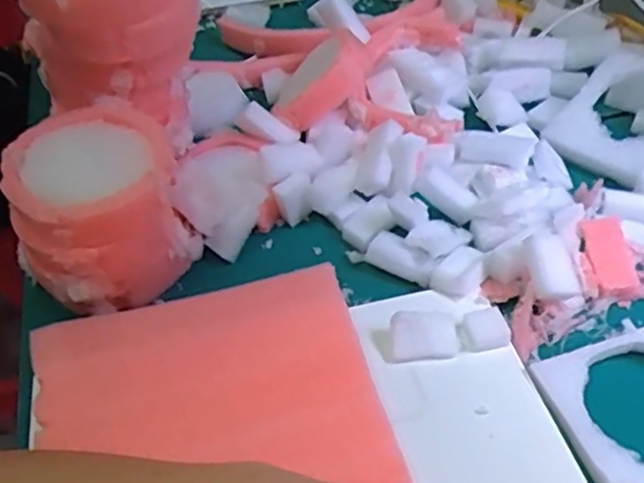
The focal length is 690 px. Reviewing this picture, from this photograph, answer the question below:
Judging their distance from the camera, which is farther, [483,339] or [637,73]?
[637,73]

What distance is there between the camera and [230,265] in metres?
0.51

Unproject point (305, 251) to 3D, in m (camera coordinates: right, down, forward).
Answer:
(-0.013, 0.007, 0.523)

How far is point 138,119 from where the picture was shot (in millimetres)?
474

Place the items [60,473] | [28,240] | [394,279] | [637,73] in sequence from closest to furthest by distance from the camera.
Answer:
[60,473] → [28,240] → [394,279] → [637,73]

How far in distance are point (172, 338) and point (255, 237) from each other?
0.402 ft

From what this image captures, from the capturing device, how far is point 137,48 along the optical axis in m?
0.45

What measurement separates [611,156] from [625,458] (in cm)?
26.7

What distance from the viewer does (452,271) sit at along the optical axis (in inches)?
18.71

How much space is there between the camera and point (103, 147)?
1.473 ft

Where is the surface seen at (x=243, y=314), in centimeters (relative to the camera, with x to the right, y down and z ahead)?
(-4.9, 4.6, 43.0)

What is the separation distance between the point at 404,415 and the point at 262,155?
23.1cm

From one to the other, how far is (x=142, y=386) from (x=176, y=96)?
22.7cm

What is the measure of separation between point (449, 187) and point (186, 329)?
0.22 metres

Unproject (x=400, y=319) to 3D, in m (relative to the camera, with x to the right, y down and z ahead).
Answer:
(0.049, 0.049, 0.431)

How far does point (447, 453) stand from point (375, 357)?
77 millimetres

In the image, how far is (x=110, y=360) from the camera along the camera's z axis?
42.4cm

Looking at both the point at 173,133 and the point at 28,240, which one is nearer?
the point at 28,240

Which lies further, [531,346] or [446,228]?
[446,228]

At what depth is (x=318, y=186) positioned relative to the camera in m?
0.51

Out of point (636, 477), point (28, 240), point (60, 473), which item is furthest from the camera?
point (28, 240)

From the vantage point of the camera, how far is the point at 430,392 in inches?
16.43

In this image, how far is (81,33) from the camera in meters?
0.43
